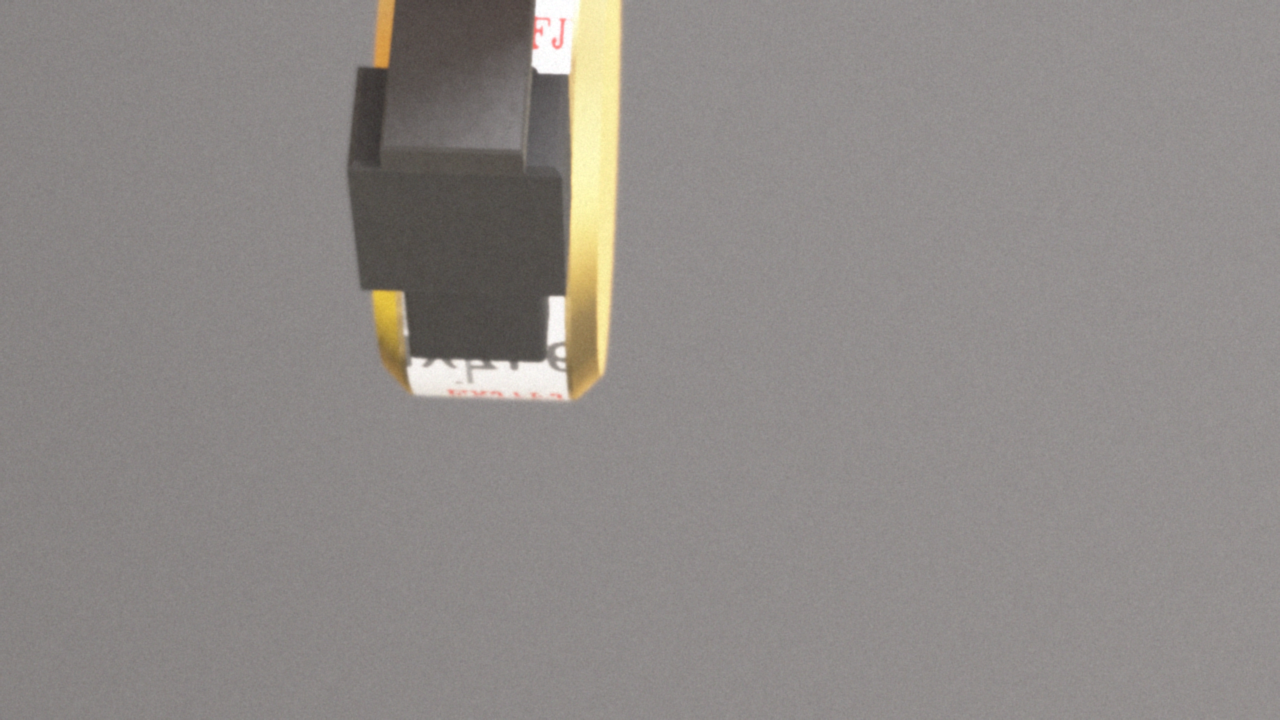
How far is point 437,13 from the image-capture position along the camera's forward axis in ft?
1.639

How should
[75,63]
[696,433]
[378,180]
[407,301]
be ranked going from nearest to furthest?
[378,180], [407,301], [696,433], [75,63]

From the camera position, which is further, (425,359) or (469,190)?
(425,359)

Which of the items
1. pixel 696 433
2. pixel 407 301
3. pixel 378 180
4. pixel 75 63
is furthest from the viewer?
pixel 75 63

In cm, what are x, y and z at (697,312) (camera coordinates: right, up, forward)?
(1.4, 1.2, 89.9)

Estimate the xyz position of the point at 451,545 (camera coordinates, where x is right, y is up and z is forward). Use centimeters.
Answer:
(-4.5, -4.4, 86.1)

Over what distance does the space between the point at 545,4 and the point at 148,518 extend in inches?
13.39

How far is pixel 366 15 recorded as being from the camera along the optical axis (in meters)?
0.952

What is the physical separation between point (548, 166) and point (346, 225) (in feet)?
1.395

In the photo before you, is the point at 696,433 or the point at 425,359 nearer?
the point at 425,359

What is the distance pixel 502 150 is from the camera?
487 millimetres

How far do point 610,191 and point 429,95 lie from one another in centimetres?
11.7

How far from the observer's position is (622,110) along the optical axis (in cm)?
93.4

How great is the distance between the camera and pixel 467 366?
22.54 inches

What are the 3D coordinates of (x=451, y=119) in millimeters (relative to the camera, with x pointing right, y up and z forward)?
(-25, 32, 490)

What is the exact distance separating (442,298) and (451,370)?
1.46 inches

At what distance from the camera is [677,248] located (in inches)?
35.82

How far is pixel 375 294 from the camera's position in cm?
56.5

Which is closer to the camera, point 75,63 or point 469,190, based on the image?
point 469,190

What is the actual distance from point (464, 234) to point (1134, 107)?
1.504ft

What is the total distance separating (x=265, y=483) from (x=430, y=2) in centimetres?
38.3

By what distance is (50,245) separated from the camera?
2.985 ft

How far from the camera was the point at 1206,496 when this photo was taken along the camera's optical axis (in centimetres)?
86.9
